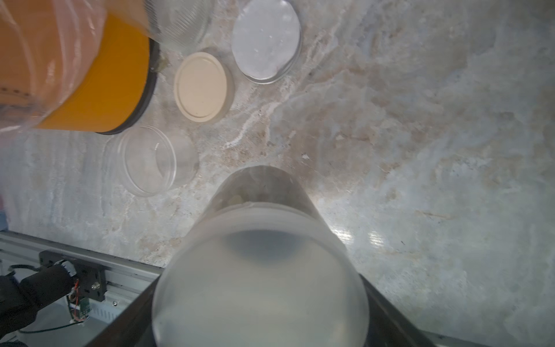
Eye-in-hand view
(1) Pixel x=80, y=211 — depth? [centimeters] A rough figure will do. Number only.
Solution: 38
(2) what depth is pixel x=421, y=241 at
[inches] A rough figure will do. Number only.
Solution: 8
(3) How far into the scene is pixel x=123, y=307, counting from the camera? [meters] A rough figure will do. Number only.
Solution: 0.38
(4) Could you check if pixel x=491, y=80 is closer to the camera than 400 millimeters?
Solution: yes
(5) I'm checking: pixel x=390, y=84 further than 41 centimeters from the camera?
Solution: no
